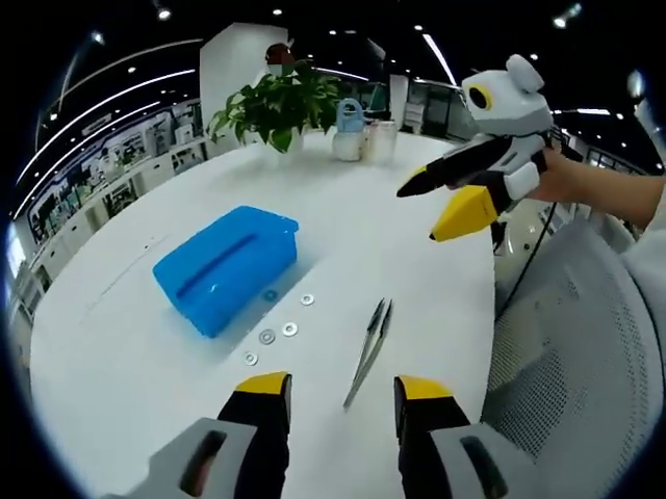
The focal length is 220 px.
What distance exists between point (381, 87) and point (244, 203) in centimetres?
165.7

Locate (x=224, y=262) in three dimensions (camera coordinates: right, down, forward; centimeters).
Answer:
(-17.3, -0.5, 28.7)

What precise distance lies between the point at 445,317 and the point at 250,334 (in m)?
0.218

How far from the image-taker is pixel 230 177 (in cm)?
58.6

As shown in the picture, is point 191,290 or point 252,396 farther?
point 191,290

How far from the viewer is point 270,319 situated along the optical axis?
22.7 cm

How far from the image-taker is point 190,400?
5.87 inches

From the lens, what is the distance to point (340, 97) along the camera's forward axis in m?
0.501

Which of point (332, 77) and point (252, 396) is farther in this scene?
point (332, 77)

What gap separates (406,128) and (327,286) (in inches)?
213.45

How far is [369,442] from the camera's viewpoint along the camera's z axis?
13.6 cm

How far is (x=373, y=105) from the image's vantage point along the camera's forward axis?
1.426m

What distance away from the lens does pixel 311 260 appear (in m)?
0.298

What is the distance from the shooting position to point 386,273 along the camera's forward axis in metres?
0.279

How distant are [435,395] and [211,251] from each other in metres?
0.315

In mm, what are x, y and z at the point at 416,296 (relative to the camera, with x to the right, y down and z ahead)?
(89, 37, 251)

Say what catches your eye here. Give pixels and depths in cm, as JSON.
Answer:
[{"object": "tweezers", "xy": [369, 337], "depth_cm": 21.2}, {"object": "container", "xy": [224, 265], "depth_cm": 28.4}, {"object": "washers", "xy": [267, 335], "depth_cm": 21.3}]

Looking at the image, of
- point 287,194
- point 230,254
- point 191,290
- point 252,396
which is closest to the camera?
point 252,396
